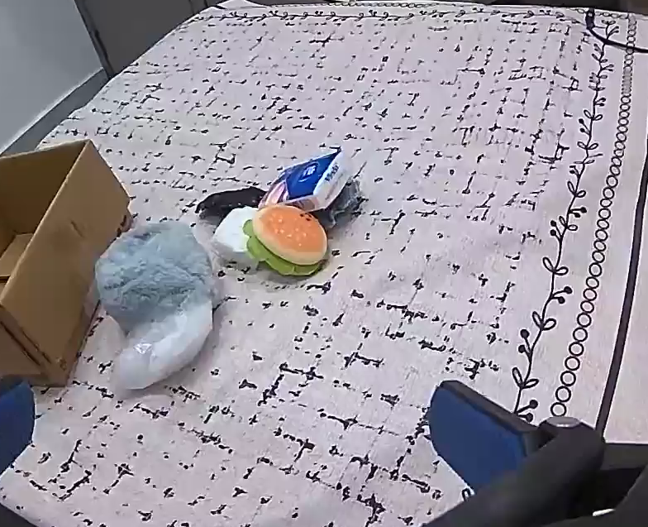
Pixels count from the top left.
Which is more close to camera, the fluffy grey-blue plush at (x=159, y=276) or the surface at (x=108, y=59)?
The fluffy grey-blue plush at (x=159, y=276) sits closer.
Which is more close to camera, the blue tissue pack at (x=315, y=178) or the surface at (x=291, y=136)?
The blue tissue pack at (x=315, y=178) sits closer.
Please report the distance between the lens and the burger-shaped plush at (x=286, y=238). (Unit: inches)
Roughly 17.2 inches.
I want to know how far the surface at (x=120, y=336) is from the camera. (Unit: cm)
46.5 centimeters from the camera.
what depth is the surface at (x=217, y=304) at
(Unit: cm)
That's 45.5 centimeters.
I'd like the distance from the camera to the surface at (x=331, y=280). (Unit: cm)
Somewhere near 43.4 centimeters.
